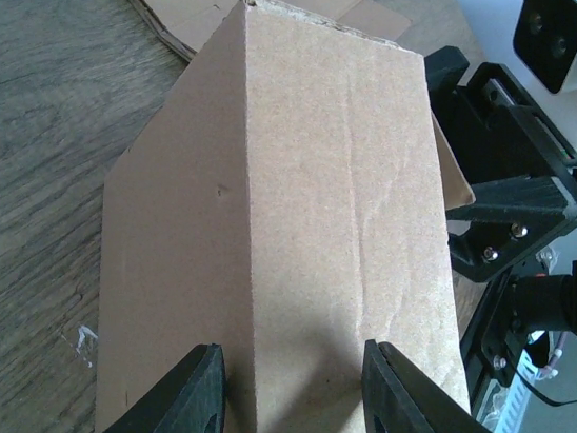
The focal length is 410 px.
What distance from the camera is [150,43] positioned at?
288 mm

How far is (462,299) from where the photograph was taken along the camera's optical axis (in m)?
0.446

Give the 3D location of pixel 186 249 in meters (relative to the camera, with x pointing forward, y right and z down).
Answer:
(0.122, -0.030, 0.010)

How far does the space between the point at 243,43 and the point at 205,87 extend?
22mm

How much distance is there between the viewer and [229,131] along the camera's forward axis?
0.337 feet

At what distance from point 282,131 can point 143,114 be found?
0.206m

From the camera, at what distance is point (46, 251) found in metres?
0.227

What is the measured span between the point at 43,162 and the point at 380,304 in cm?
21.6

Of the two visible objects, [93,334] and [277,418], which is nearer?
[277,418]

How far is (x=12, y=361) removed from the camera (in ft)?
0.685

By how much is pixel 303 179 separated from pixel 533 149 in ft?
0.483

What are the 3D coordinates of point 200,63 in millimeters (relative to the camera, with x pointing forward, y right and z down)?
(124, -26, -46)

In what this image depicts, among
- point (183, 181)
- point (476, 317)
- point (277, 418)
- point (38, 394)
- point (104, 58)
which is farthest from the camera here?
point (476, 317)

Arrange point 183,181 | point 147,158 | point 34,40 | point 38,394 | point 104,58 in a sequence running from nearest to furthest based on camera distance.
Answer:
point 183,181 < point 147,158 < point 38,394 < point 34,40 < point 104,58

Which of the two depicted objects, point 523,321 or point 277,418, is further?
point 523,321

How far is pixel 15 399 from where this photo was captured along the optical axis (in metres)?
0.206

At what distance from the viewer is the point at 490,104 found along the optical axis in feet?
0.757

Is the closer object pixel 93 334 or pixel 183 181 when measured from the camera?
pixel 183 181

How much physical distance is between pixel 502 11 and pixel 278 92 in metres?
0.649

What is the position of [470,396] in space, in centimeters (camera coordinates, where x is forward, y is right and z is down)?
(41.8, 18.6, 18.5)

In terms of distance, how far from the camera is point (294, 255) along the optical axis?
0.307 feet

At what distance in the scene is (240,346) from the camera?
0.089m

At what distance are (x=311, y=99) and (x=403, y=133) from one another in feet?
0.102
